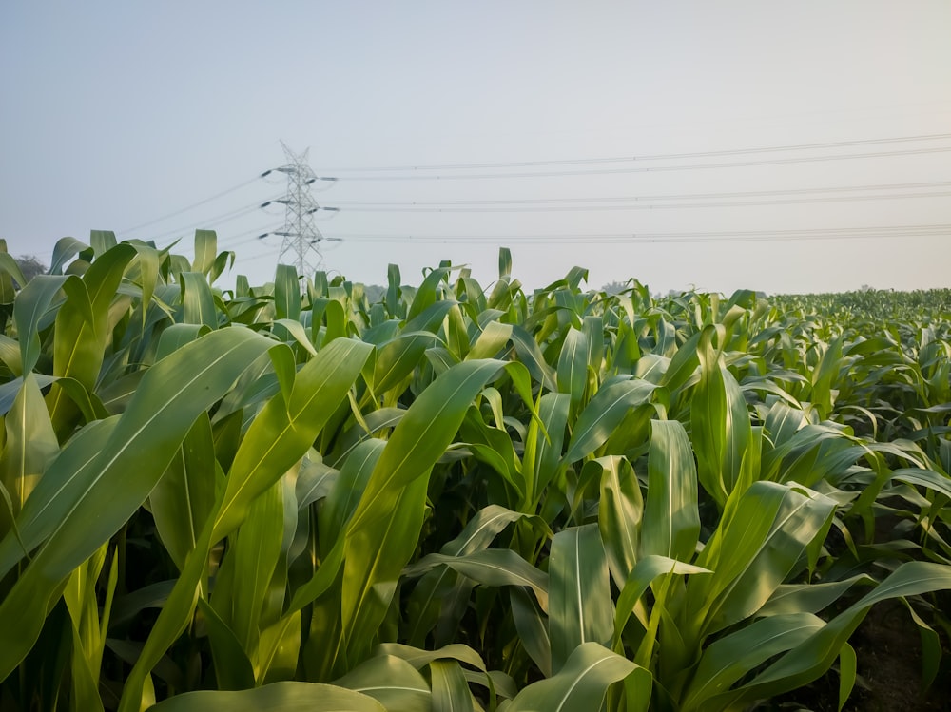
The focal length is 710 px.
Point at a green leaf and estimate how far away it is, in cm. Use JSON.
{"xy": [719, 423], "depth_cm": 152.3}
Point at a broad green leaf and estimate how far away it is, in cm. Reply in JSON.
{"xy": [85, 330], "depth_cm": 136.9}
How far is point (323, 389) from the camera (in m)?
0.99
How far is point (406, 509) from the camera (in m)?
1.15
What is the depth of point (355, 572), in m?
1.12
